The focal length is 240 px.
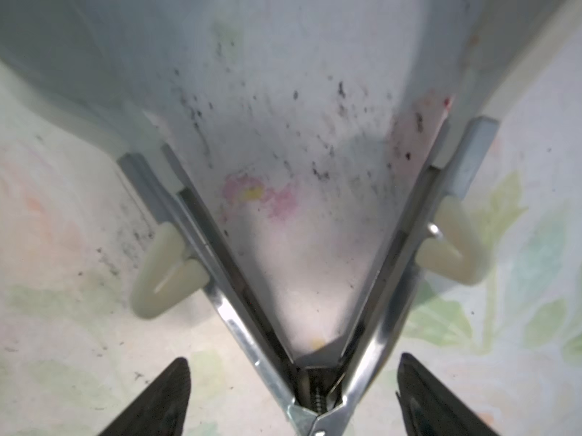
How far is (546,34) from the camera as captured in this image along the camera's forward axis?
7.5 centimetres

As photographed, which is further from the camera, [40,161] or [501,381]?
[501,381]

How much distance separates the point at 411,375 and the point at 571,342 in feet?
0.310

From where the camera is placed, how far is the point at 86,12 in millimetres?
73

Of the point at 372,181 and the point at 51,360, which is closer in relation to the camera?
the point at 372,181

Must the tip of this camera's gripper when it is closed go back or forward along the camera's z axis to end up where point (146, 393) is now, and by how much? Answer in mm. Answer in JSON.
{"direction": "back", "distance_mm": 20}

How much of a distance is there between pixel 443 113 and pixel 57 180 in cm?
13.4

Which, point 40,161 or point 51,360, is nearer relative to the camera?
point 40,161

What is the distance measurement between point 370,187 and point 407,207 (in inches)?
0.62

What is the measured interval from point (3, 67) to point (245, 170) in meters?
0.077

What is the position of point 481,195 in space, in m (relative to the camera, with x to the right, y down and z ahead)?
(0.069, -0.008, 0.090)

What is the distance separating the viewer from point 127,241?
0.096 meters

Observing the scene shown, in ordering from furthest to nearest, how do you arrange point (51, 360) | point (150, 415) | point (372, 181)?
point (51, 360) > point (372, 181) > point (150, 415)

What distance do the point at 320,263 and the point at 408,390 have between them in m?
0.050

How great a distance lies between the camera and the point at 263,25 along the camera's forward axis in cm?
7.4

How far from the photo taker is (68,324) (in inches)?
4.24

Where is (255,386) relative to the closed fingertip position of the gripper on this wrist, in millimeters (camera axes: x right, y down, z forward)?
(-16, 24, 27)

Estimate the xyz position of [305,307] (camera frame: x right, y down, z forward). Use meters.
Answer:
(0.006, 0.037, 0.105)

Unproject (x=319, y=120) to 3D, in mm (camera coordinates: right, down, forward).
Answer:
(10, -30, 82)

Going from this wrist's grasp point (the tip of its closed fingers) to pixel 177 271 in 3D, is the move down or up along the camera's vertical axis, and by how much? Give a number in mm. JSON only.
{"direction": "up", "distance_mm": 39}

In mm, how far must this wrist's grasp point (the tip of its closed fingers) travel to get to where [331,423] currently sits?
34

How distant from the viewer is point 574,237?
9.5 centimetres

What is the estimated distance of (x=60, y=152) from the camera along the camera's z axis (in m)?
0.085

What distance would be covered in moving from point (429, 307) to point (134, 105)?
0.435 ft

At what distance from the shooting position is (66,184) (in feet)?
0.290

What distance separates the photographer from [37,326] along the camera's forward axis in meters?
0.108

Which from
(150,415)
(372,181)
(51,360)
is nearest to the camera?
(150,415)
